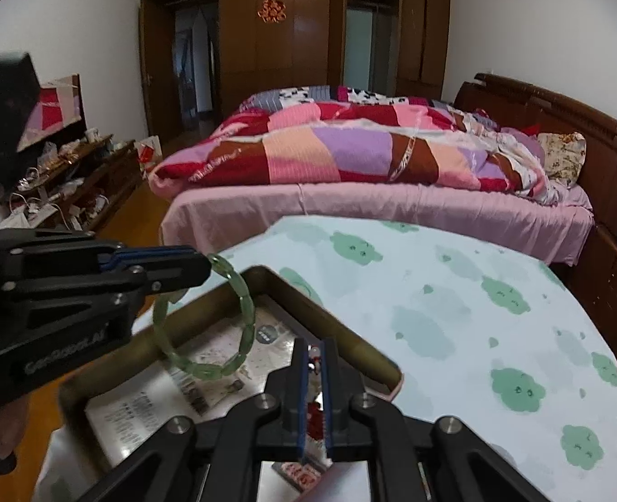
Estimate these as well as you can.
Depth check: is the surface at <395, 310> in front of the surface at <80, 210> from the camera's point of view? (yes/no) yes
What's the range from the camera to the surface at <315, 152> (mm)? 791
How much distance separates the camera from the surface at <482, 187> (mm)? 870
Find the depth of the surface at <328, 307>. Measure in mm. 251
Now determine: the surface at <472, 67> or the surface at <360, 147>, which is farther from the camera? surface at <472, 67>
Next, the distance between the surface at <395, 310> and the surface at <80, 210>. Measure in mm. 1818
